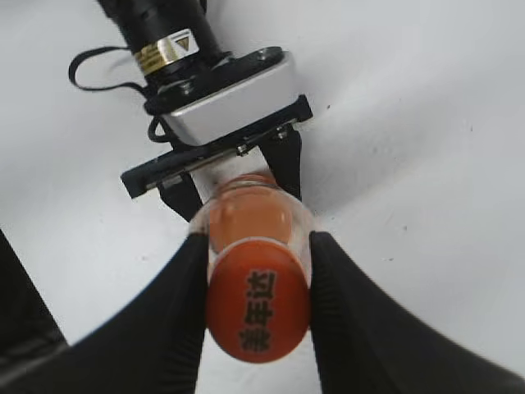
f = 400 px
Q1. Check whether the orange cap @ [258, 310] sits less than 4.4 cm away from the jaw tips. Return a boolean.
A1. True

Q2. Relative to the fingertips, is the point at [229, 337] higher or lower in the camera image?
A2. Lower

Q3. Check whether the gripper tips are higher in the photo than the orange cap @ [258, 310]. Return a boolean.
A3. True

